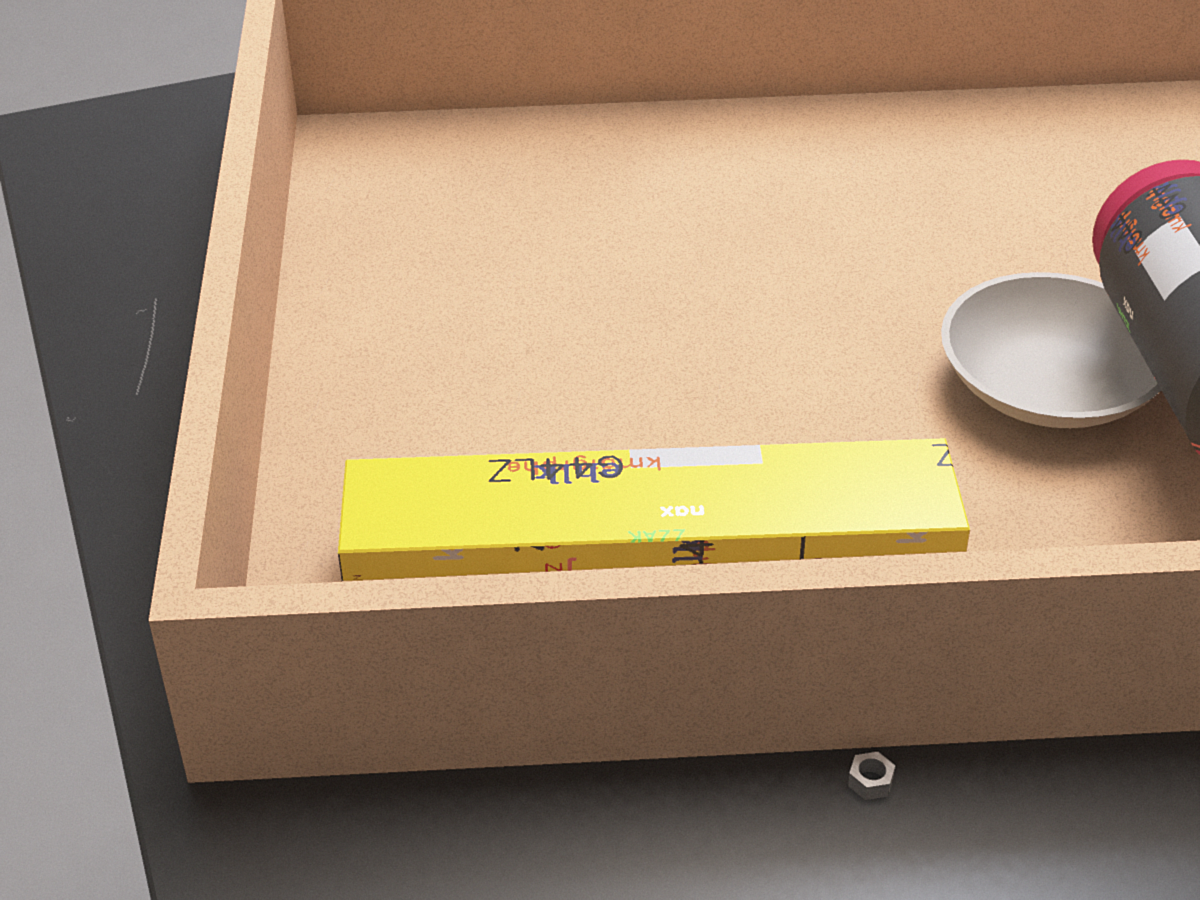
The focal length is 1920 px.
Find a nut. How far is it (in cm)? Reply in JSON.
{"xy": [874, 766], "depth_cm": 60.6}
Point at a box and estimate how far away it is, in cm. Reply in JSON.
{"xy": [647, 508], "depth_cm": 64.1}
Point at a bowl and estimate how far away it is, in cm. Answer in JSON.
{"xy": [1047, 350], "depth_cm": 75.4}
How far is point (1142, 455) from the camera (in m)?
0.714
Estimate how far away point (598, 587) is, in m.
0.566
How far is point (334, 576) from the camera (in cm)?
67.1
